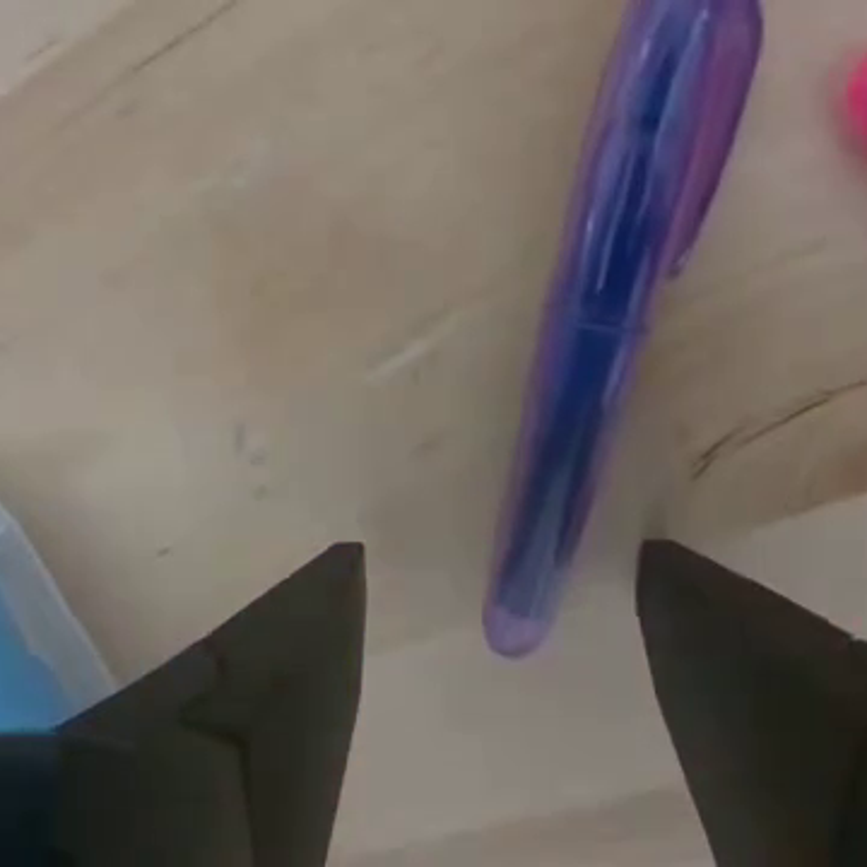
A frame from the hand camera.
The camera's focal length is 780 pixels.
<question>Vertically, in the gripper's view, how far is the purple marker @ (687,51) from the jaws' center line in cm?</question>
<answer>6.5cm up.</answer>
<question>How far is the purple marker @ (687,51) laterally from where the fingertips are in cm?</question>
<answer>1.5cm right.</answer>
